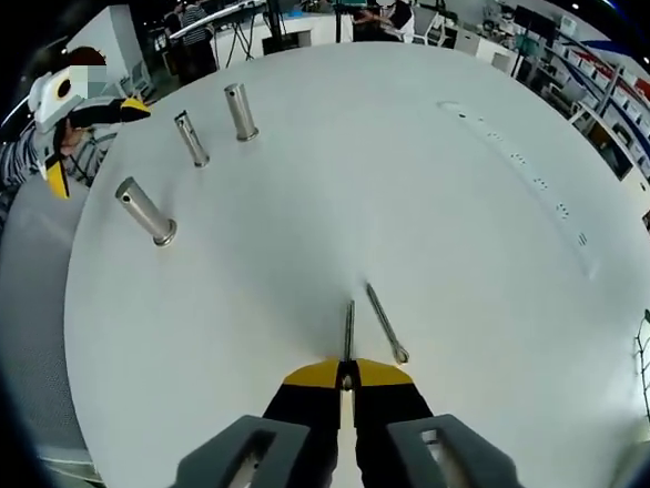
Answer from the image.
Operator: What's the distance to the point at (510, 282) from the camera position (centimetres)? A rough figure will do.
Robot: Approximately 14 centimetres.
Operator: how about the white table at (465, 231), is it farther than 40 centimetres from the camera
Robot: no
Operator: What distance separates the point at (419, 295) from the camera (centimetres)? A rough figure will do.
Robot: The point at (419, 295) sits about 14 centimetres away.
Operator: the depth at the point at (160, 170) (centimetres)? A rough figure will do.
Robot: 23 centimetres, roughly.
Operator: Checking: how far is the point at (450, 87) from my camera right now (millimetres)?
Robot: It's 311 millimetres away.
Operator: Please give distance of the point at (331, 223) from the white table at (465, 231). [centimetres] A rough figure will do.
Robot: 10 centimetres
